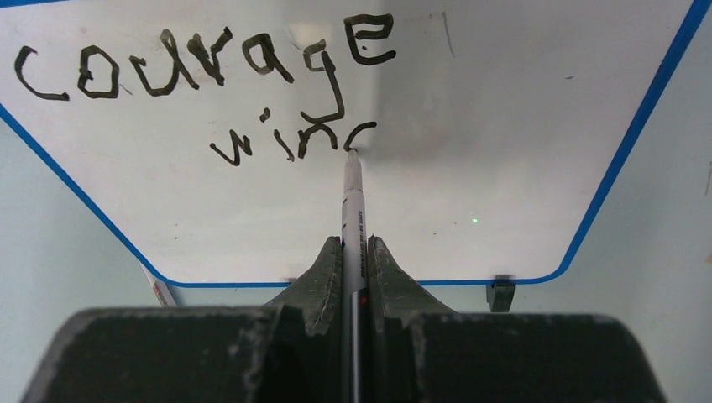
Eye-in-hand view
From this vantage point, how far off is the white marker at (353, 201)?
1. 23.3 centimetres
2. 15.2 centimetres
2
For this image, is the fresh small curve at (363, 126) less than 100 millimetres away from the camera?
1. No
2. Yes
1
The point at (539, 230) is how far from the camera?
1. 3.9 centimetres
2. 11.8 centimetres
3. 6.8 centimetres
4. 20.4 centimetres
4
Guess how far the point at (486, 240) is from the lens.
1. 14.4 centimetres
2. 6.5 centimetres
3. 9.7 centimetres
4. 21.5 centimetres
4
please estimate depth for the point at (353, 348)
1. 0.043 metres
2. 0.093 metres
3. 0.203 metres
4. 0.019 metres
2
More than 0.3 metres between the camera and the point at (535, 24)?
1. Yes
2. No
2
